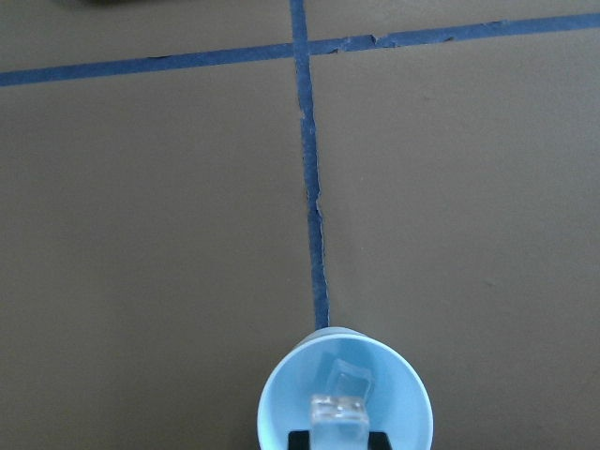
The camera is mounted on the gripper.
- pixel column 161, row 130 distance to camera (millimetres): 289
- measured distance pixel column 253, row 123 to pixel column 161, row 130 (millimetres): 62
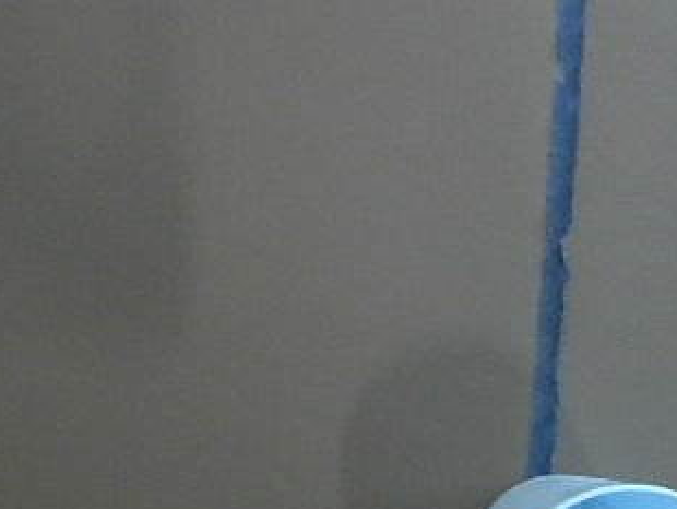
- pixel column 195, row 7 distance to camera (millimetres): 349
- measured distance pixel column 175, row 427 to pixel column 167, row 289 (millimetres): 46
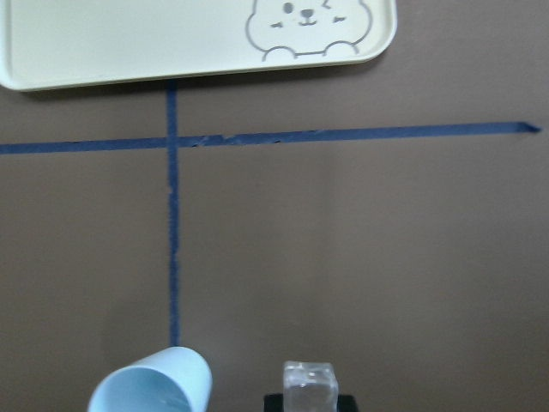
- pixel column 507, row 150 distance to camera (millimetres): 338
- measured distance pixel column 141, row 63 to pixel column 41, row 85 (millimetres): 96
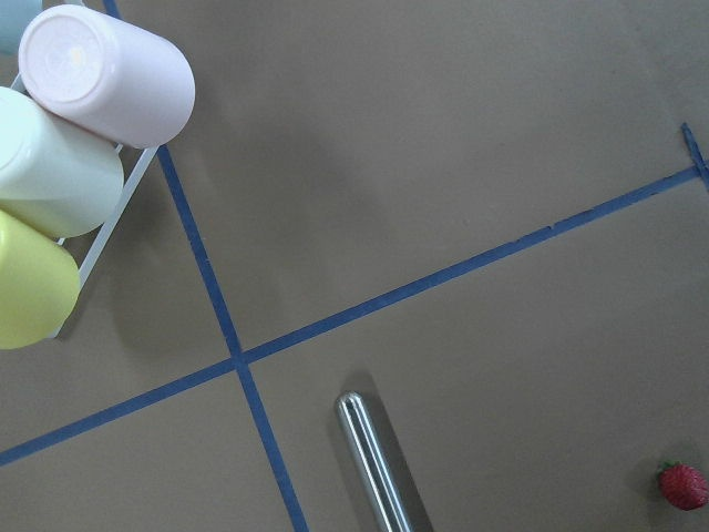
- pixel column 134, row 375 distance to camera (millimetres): 396
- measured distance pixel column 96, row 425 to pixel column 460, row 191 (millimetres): 335
